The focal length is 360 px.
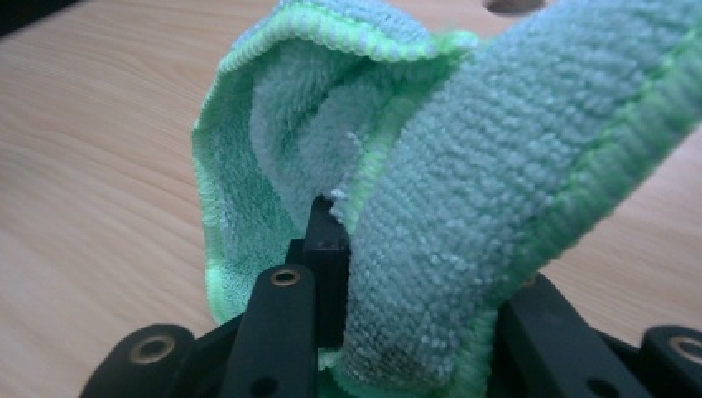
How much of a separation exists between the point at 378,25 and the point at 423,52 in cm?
1.3

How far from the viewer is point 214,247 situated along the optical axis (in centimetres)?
13.8

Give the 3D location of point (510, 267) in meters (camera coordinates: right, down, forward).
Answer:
(0.027, 0.012, 0.060)

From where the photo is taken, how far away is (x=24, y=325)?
6.81 inches

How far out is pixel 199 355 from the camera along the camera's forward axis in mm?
61

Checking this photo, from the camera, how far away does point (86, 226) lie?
0.21 metres

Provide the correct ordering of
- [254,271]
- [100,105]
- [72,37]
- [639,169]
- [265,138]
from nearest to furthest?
[639,169] → [265,138] → [254,271] → [100,105] → [72,37]

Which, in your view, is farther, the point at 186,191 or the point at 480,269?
the point at 186,191

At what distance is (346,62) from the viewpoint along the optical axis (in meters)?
0.09

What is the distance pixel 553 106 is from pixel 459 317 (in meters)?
0.04

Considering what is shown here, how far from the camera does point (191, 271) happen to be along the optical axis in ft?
0.59

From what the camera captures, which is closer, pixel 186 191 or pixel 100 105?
pixel 186 191

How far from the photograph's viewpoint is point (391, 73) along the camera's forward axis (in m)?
0.08

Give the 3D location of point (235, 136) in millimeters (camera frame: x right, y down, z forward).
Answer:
(-38, -21, 120)

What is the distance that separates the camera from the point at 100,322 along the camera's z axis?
16.8 centimetres

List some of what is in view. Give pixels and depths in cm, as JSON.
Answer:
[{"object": "cloth", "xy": [464, 206], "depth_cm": 6.1}]

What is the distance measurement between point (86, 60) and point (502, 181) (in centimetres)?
45.5

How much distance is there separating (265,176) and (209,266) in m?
0.05
